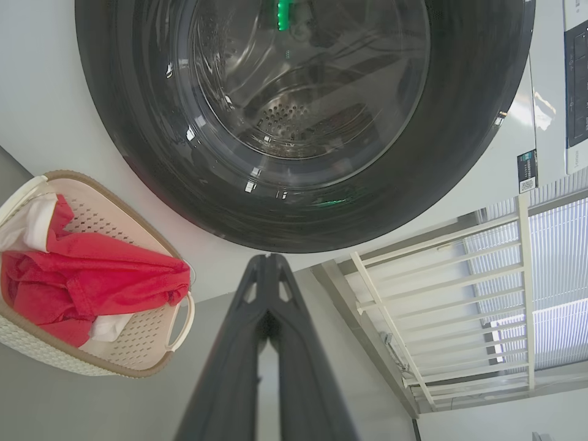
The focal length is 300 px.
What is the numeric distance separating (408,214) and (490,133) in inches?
5.17

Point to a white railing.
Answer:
(443, 294)

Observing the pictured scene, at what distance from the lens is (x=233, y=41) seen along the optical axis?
365 millimetres

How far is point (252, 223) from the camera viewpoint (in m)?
0.436

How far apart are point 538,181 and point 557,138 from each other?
64 millimetres

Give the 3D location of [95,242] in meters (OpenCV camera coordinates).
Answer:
(-0.279, 0.032, 0.395)

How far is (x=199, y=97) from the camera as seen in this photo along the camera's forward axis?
39.3cm

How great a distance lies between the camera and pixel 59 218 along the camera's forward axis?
37.8cm

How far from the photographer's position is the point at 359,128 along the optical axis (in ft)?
1.304

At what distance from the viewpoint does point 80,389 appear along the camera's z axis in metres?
0.408

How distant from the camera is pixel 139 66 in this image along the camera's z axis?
0.318 meters

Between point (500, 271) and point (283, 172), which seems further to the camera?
point (500, 271)

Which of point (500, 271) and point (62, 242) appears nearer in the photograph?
point (62, 242)

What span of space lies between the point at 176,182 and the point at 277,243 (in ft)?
0.555

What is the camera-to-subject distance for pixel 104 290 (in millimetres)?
393

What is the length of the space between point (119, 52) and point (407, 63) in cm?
31.9

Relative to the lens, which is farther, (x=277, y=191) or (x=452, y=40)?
(x=277, y=191)

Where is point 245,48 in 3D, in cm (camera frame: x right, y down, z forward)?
(-6.1, -22.0, 37.0)
